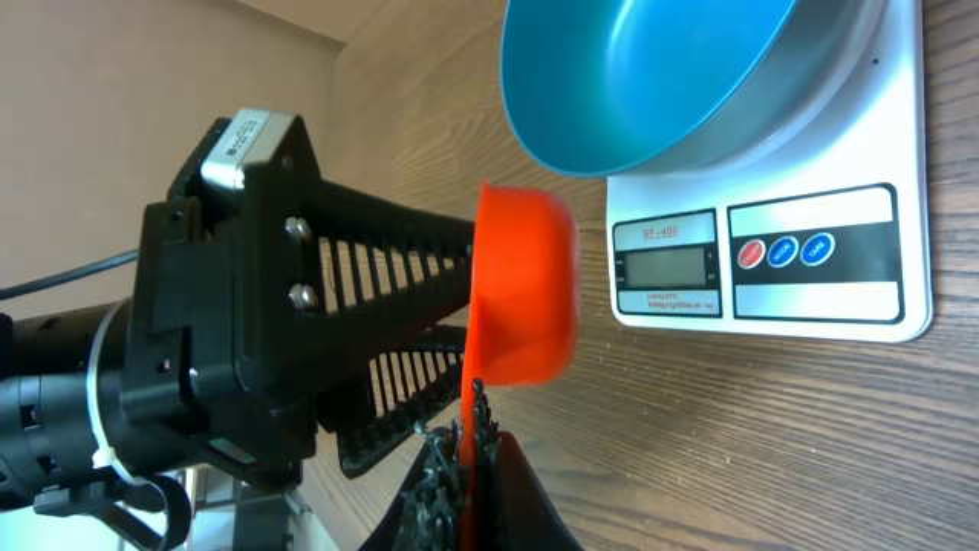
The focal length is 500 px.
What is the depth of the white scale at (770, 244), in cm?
24.0
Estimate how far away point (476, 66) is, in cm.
49.6
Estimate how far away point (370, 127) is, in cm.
72.2
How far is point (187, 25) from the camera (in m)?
0.753
